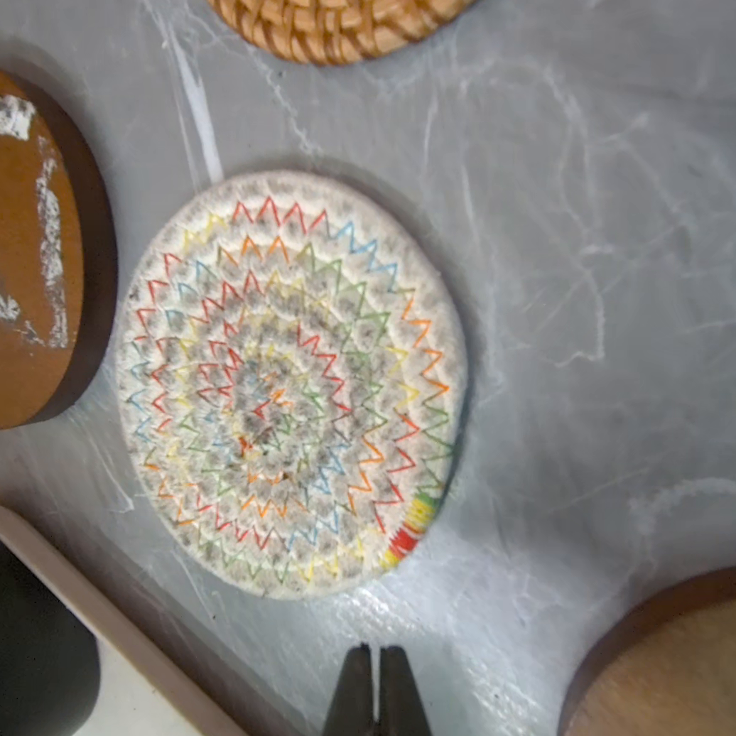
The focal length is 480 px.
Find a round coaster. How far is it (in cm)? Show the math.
Location: (294, 356)
Edges: (248, 590), (326, 180)
Apparent size = √((326 - 248)² + (590 - 180)²) = 417 px
Actual size ≈ 10.4 cm
Distance = focal length × actual size / apparent size = 480 × 10.4 / 417 = 12.0 cm
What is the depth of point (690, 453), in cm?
9.9
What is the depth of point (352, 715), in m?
0.07
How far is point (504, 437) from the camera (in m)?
0.11
